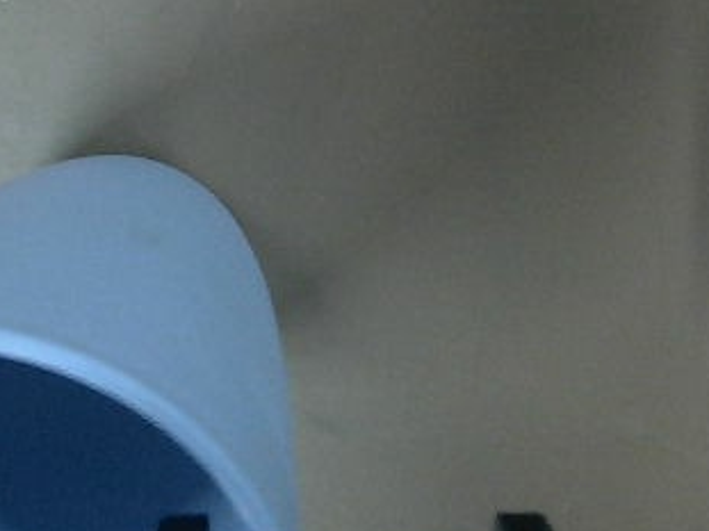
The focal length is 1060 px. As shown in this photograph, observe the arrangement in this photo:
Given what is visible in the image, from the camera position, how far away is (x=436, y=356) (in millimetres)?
223

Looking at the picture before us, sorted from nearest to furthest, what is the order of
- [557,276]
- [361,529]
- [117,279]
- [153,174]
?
1. [117,279]
2. [153,174]
3. [557,276]
4. [361,529]

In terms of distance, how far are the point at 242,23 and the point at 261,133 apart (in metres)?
0.02

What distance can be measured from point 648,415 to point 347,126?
0.09 metres

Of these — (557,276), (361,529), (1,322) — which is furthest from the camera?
(361,529)

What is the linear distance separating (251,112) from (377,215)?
0.03 meters

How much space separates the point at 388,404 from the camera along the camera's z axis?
22.7cm

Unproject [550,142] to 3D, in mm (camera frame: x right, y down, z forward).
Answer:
(38, -24, 207)

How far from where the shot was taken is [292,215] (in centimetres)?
21.2

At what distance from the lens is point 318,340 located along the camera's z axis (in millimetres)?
222

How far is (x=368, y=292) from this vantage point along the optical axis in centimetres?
21.8

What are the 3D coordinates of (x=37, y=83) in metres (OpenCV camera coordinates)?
(-0.062, -0.036, 0.203)

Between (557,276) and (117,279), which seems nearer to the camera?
(117,279)

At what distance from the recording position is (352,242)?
214mm

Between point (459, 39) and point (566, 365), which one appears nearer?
point (459, 39)

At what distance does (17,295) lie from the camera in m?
0.11

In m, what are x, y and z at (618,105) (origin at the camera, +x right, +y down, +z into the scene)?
(0.050, -0.030, 0.204)

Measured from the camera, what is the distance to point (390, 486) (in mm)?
235

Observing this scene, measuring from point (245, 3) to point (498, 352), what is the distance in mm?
88

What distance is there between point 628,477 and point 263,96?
0.367ft

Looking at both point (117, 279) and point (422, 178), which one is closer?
point (117, 279)

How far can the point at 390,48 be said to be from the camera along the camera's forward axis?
0.656 ft

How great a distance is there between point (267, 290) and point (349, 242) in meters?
0.02
